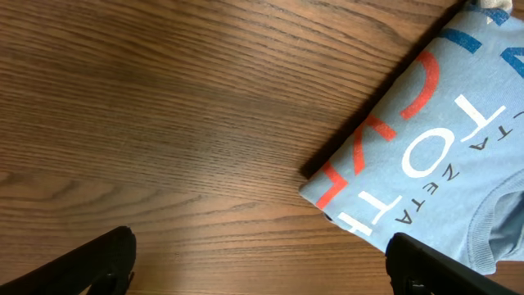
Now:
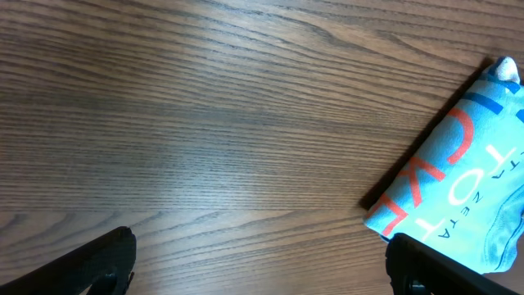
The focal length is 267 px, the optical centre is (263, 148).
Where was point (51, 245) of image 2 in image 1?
[97, 214]
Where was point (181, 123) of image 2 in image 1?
[232, 109]
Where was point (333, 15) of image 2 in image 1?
[402, 12]
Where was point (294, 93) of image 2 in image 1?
[349, 89]
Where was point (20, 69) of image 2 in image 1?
[93, 43]
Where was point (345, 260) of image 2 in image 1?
[374, 268]
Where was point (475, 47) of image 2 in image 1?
out of view
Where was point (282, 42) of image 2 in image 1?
[345, 36]
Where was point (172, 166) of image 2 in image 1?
[218, 152]
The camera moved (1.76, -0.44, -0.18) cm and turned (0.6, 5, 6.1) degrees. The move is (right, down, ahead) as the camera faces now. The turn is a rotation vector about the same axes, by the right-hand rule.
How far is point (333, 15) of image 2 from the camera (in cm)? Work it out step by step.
In image 1: (402, 12)
Lens distortion: small
Corrected for the turn = (402, 12) rotated by (-0.6, -5, -6.1) degrees = (359, 8)
Parallax in x = 359 − 333 = 26 px
Pixels from centre = 359 − 263 = 96 px
Depth = (focal length × move right − pixels from centre × move ahead) / parallax = (267 × 1.76 − 96 × (-0.18)) / 26 = (469.92 − (-17.28)) / 26 = 487.2 / 26 = 18.7 cm
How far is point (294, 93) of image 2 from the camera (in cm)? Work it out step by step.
In image 1: (349, 89)
Lens distortion: small
Corrected for the turn = (349, 89) rotated by (-0.6, -5, -6.1) degrees = (317, 86)
Parallax in x = 317 − 294 = 23 px
Pixels from centre = 317 − 263 = 54 px
Depth = (focal length × move right − pixels from centre × move ahead) / parallax = (267 × 1.76 − 54 × (-0.18)) / 23 = (469.92 − (-9.72)) / 23 = 479.64 / 23 = 20.9 cm
